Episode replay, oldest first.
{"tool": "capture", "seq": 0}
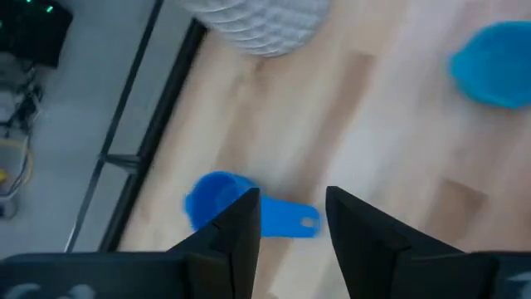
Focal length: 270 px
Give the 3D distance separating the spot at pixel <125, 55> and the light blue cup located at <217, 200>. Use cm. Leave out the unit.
204.6
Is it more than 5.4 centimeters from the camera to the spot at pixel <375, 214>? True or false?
True.
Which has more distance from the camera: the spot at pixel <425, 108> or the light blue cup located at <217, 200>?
light blue cup located at <217, 200>
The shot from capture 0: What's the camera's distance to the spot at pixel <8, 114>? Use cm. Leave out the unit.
230.0
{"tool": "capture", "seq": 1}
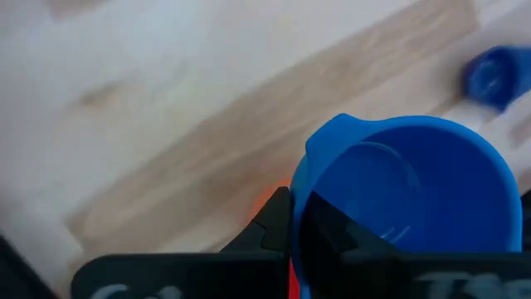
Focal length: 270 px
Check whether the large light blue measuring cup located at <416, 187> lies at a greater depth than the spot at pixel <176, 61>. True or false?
False.
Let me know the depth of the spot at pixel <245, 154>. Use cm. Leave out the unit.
20.1
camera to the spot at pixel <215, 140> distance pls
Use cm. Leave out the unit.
19.3
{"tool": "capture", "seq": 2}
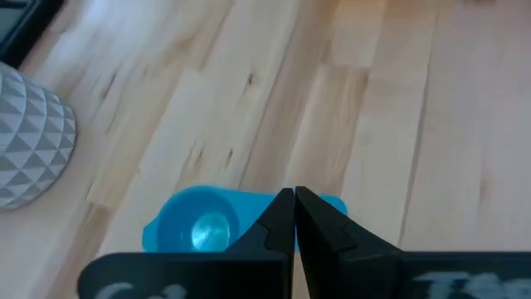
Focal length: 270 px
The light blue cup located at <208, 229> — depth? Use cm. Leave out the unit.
19.7
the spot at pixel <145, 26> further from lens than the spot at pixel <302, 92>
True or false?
True.
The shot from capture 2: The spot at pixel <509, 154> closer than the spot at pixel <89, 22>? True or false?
True.
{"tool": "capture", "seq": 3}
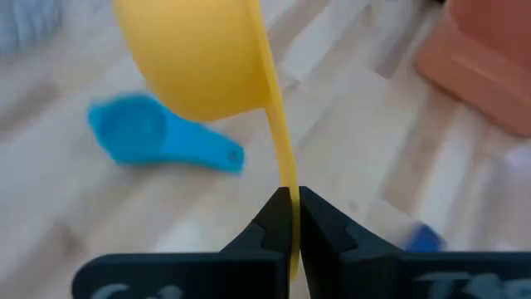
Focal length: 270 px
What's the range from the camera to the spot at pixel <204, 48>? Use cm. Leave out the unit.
8.6
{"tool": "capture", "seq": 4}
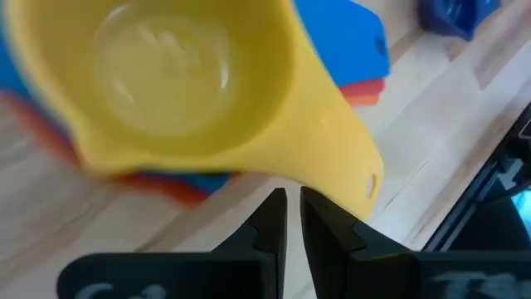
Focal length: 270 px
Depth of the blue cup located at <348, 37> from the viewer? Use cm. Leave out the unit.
16.4
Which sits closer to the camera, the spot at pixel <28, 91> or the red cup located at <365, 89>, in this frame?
spot at pixel <28, 91>
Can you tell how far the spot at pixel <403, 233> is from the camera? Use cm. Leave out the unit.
20.7
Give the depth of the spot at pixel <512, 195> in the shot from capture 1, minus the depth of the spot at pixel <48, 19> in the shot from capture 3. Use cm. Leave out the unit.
-18.4
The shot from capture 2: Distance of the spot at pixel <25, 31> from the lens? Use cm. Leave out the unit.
34.4
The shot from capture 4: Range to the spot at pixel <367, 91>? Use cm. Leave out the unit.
18.5
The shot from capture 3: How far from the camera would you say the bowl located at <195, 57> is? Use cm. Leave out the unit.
8.7
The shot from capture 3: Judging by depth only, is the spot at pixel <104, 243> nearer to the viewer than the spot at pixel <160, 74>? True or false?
False.
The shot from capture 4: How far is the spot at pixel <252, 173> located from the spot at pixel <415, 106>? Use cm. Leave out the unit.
14.4
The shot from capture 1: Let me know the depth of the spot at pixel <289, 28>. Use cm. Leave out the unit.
19.0
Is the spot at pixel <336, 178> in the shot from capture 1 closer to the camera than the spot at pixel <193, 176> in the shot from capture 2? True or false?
True.
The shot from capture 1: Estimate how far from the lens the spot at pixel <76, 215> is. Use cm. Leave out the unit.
18.0
